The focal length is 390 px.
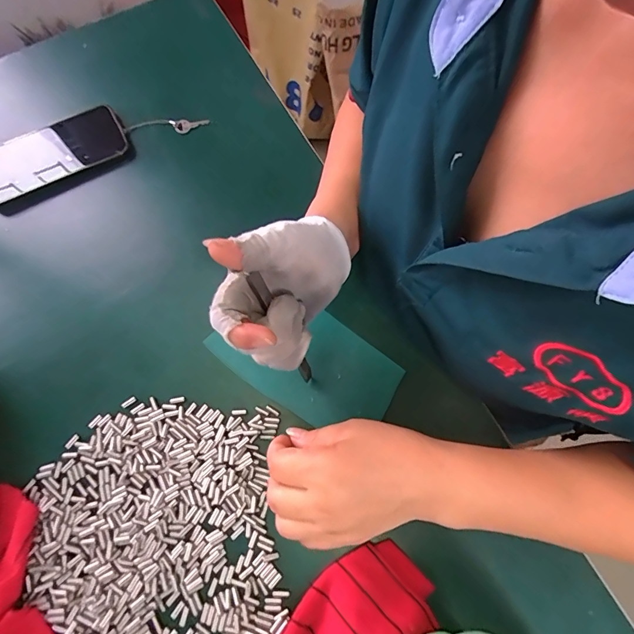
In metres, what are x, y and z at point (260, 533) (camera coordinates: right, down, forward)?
(-0.047, 0.182, 0.324)

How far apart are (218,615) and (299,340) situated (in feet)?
0.751

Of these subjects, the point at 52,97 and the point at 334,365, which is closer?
the point at 334,365

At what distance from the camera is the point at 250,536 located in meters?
0.323

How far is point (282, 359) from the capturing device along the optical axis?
11.79 inches

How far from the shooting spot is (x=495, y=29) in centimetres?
17.2

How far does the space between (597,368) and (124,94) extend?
55.4cm

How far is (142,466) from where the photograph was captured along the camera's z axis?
0.337m

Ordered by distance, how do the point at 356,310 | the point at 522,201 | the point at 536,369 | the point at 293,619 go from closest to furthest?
1. the point at 522,201
2. the point at 536,369
3. the point at 293,619
4. the point at 356,310

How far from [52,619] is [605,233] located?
1.453 feet

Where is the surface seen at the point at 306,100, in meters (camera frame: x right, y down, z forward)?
(-0.032, -0.630, 1.121)

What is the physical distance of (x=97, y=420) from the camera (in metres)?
0.353

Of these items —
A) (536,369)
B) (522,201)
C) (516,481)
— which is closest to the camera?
(522,201)

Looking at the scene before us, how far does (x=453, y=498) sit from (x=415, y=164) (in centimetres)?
21.9

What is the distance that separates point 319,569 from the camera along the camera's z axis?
315mm

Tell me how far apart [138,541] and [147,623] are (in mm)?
60

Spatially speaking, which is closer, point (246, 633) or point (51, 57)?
point (246, 633)

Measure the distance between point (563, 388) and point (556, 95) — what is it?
0.492 feet

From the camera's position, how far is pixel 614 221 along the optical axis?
0.155 m

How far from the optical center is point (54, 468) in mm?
340

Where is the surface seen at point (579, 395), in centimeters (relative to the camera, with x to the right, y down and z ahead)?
(14.5, 4.3, 21.4)

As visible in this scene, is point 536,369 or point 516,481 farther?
point 516,481

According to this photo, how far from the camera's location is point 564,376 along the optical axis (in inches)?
8.32
